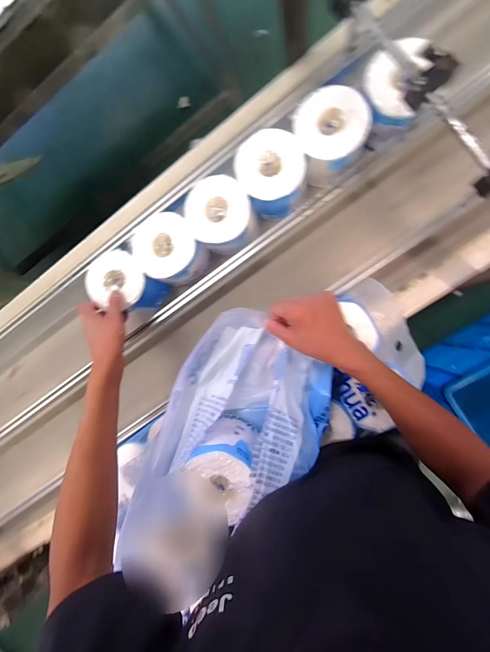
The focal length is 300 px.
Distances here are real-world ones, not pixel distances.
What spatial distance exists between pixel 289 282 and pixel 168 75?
6.532 ft

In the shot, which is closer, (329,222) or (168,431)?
(168,431)

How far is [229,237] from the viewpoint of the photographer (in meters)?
0.52

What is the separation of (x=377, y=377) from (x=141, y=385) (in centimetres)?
48.5

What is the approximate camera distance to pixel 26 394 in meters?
0.79

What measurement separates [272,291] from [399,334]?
0.26m

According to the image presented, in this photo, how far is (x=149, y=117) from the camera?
2057mm

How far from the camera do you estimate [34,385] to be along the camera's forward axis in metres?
0.77

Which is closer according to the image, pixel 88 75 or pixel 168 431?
pixel 168 431

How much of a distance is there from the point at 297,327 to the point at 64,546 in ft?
1.27

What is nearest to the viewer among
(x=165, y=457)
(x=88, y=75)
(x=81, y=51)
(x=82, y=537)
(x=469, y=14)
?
(x=82, y=537)

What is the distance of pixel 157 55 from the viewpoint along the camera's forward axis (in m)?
1.78

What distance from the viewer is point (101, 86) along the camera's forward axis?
1825mm

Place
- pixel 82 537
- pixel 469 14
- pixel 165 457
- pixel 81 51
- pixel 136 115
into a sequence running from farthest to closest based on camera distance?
pixel 136 115 → pixel 81 51 → pixel 469 14 → pixel 165 457 → pixel 82 537

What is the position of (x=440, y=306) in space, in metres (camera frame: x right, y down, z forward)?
(0.971, -0.096, 1.507)

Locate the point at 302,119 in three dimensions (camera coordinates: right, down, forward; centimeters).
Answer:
(9.3, -33.2, 48.7)

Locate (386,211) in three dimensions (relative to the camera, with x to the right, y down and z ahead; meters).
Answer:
(0.255, -0.207, 0.546)

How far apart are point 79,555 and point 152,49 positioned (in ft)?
7.73

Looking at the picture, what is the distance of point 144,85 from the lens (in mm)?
1884

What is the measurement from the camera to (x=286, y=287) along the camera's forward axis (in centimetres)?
64.2

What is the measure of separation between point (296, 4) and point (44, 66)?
0.84 m

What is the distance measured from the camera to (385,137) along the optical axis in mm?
512

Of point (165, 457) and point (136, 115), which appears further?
point (136, 115)
